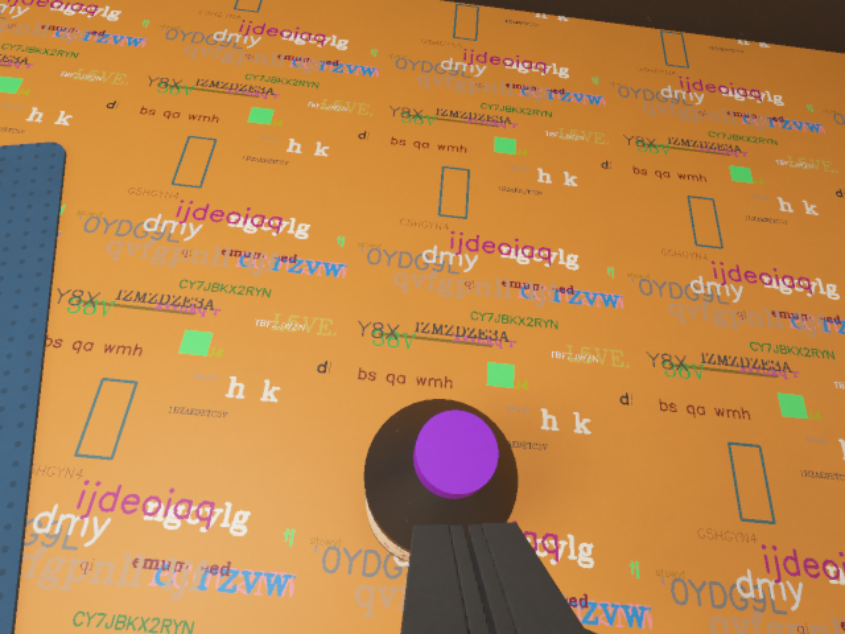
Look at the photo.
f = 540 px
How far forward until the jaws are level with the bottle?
0.094 m

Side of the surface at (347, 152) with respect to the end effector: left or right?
Left

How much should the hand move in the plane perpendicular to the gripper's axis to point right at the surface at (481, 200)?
Right: 0.051 m and up: 0.128 m

